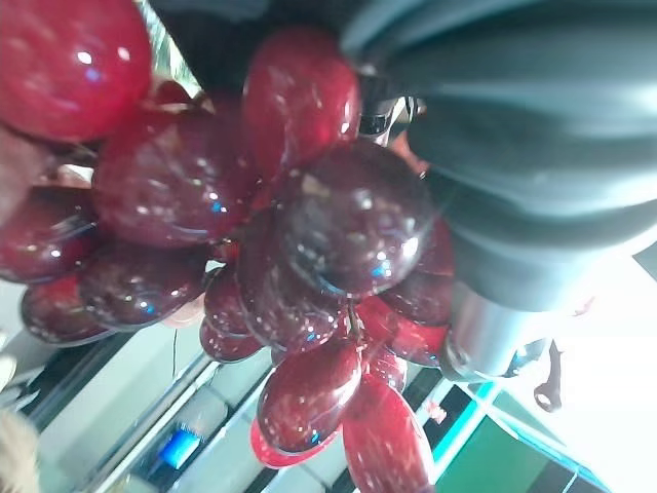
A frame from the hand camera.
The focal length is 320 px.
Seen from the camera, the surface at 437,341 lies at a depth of 8.4 centimetres.
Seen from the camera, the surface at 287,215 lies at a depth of 6.2 centimetres.
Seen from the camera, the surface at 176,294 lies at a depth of 8.0 centimetres.
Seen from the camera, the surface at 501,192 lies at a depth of 4.9 centimetres.
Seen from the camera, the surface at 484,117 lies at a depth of 4.6 centimetres.
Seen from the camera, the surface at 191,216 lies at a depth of 6.9 centimetres.
